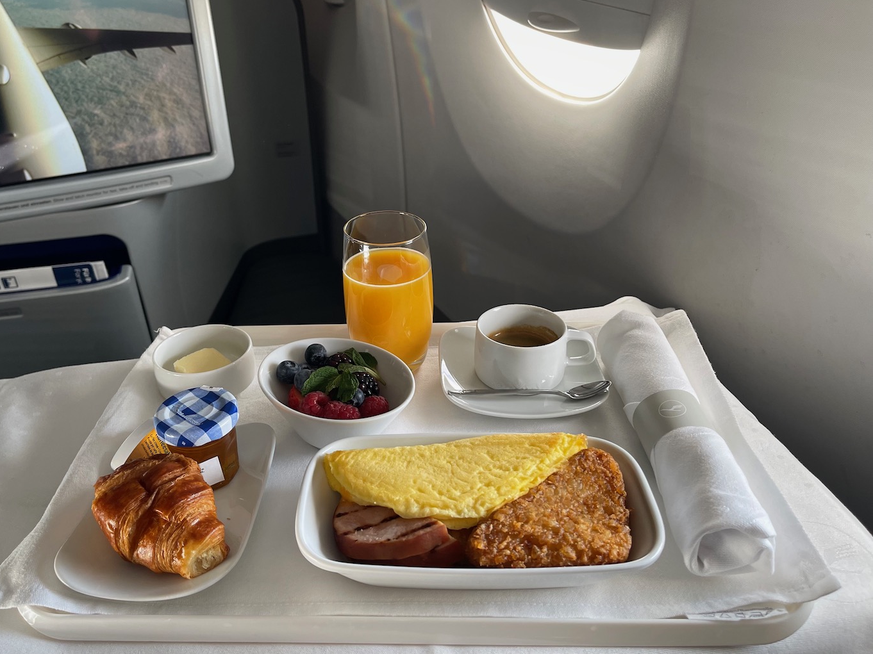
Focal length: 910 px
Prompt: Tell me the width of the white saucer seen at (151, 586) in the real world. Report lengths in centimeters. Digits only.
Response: 9.0

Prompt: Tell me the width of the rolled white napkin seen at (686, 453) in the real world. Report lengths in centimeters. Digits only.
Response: 4.3

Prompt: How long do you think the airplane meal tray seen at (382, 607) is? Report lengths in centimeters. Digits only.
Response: 41.0

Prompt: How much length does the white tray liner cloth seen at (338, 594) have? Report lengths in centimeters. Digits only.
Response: 41.5

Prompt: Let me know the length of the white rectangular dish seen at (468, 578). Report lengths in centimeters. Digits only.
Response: 19.5

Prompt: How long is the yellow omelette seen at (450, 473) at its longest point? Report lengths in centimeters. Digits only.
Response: 14.8

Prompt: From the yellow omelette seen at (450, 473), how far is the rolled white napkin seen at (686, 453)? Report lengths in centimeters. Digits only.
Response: 13.8

